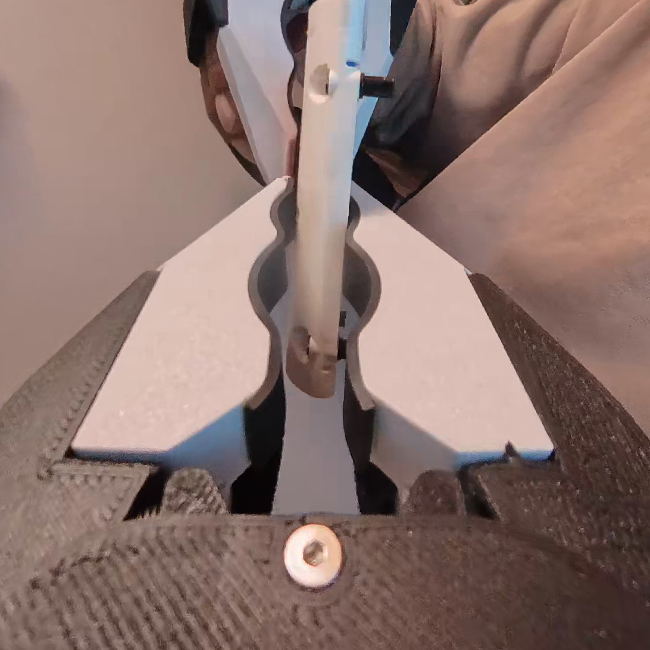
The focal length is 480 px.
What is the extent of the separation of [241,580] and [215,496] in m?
0.01

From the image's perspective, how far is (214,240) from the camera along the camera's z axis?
103 millimetres

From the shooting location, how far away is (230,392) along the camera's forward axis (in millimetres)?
75

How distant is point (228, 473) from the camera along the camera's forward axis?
3.04 inches

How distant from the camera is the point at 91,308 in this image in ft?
0.61

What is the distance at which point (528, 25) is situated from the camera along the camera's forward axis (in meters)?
0.34

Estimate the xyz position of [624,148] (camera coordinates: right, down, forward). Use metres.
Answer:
(0.175, -0.105, 0.268)

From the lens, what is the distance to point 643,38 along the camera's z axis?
278 mm

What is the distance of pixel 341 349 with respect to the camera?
0.22m

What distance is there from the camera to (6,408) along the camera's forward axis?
72mm

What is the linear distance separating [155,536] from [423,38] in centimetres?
40.8

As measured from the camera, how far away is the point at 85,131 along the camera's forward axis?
243mm

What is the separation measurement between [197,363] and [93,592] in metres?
0.03

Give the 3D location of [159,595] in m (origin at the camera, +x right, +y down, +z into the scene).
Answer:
(-0.016, 0.025, 0.053)

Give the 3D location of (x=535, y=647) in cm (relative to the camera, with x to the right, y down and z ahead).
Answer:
(1.9, 2.8, 5.2)
